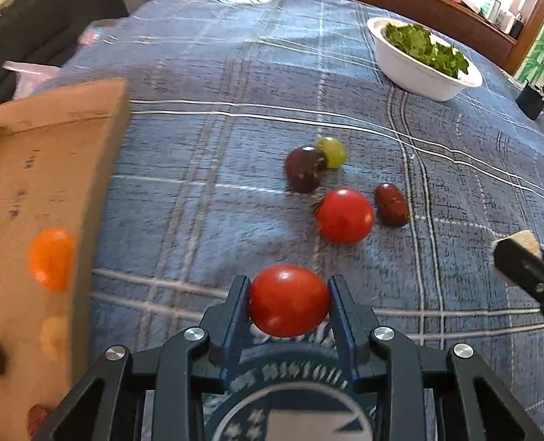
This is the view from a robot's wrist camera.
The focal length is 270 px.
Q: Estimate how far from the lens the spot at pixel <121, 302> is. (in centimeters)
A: I'd say 13.2 centimeters.
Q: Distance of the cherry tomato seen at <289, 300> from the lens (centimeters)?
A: Its depth is about 10.3 centimeters.
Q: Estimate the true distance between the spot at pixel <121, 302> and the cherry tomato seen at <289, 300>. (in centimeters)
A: It comes to 9.9 centimeters.
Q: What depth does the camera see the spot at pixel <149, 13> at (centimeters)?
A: 32.1 centimeters from the camera.
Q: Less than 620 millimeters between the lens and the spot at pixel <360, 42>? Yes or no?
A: Yes
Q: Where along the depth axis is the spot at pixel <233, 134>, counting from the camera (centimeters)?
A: Depth: 19.8 centimeters.
